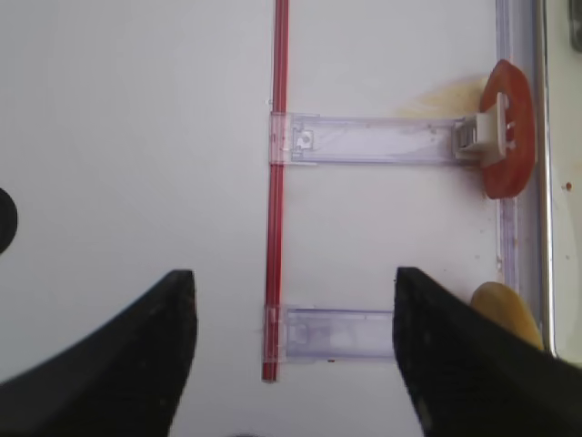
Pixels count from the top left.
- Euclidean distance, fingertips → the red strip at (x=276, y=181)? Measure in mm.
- The distance from the fingertips to the red strip at (x=276, y=181) is 213 mm.
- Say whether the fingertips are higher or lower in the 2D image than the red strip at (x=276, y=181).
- In the 2D image, the fingertips appear lower than the red strip at (x=276, y=181).
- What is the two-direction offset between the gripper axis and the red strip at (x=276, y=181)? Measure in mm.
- In the gripper's own frame, pointing the fingers straight at the red strip at (x=276, y=181) calls for a shift of 10 mm to the left and 39 mm down.
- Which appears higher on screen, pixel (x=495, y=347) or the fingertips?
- The fingertips are higher in the photo.
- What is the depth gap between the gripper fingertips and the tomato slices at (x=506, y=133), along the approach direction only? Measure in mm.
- To be level with the tomato slices at (x=506, y=133), the gripper must still advance 168 mm.
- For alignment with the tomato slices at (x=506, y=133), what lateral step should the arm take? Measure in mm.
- In the left-right direction, the tomato slices at (x=506, y=133) are displaced from the claw by 133 mm to the right.
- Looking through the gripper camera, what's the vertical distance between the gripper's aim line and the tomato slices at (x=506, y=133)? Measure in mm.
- To bring the jaws onto the tomato slices at (x=506, y=133) vertically in the wrist view, the gripper should travel 6 mm up.
